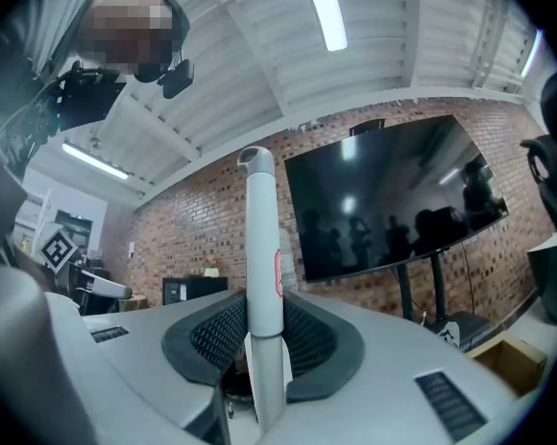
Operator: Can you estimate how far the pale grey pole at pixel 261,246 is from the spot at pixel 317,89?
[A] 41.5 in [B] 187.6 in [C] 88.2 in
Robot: C
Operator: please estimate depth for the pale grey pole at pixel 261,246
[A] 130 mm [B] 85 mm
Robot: B
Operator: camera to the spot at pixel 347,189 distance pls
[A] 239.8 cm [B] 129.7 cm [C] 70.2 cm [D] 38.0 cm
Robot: C
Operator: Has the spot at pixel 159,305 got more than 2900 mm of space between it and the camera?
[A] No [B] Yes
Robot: A
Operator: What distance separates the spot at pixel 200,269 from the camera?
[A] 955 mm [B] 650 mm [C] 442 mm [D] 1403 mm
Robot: D
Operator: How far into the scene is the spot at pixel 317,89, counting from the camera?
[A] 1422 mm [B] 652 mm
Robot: A
